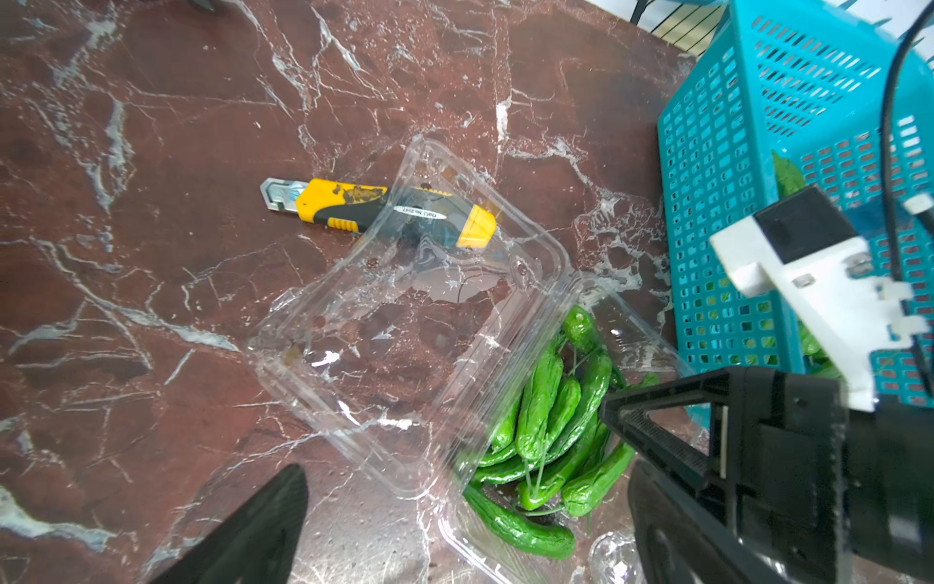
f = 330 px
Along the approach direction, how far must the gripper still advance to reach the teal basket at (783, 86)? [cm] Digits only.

30.3

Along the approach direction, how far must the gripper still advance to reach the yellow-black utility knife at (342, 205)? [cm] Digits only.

15.3

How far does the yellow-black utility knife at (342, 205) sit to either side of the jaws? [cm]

8.1 left

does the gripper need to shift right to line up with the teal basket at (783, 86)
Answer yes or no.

yes

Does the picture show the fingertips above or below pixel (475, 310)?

below

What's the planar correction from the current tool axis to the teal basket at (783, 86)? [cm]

30.7 right / 11.1 up

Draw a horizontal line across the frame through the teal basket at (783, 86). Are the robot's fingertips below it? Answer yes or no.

yes

